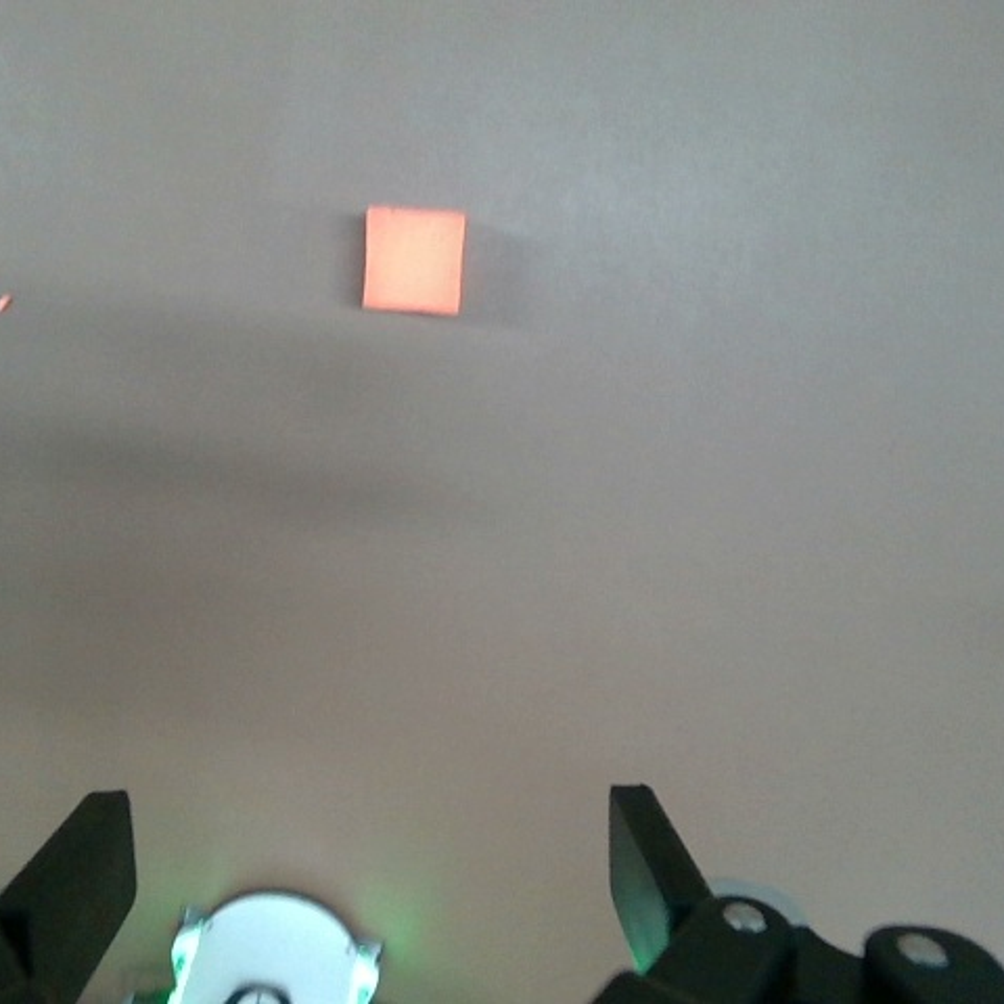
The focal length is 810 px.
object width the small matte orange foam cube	64 mm
